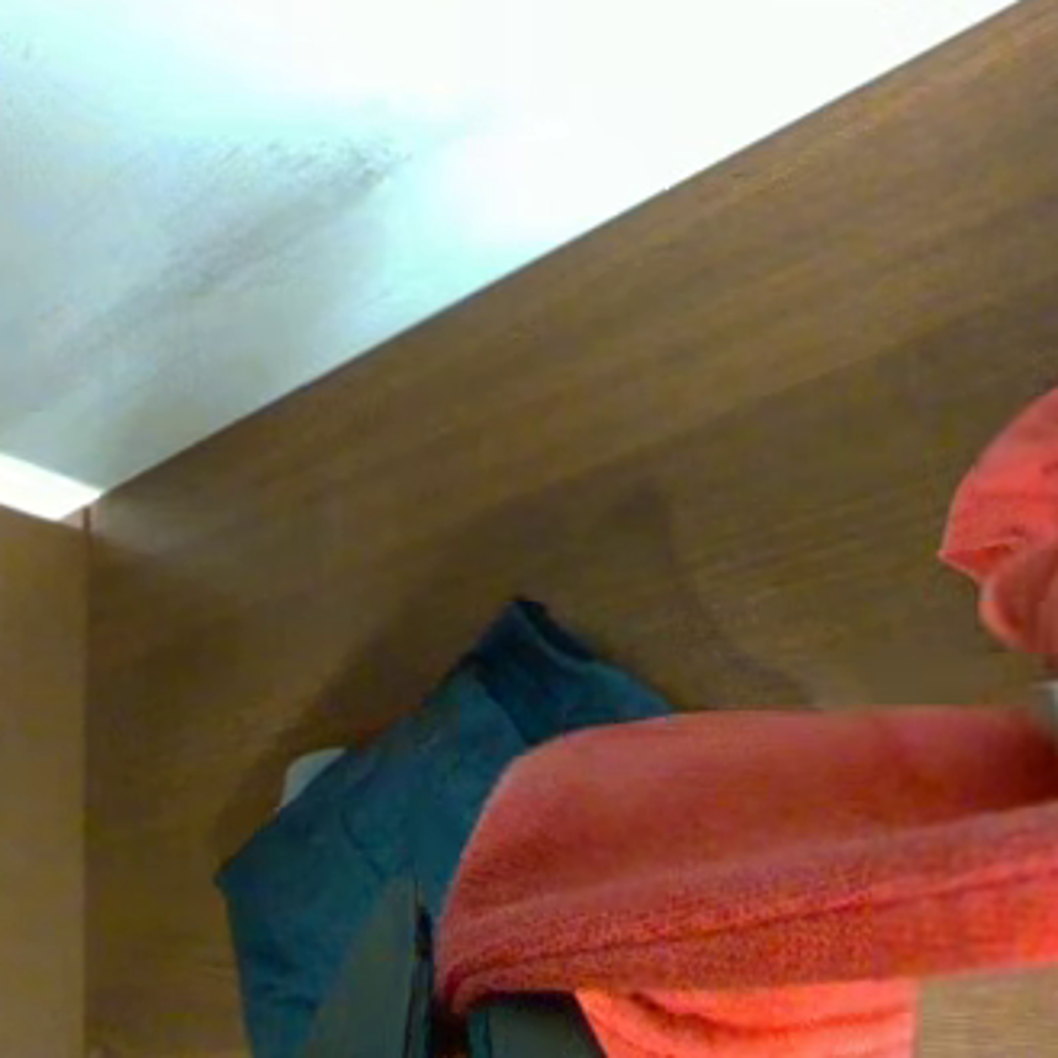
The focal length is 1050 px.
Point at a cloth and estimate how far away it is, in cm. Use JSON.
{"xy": [371, 831], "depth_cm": 49.0}
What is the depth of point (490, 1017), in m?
0.069
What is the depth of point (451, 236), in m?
0.611
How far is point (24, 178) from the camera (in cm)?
52.9
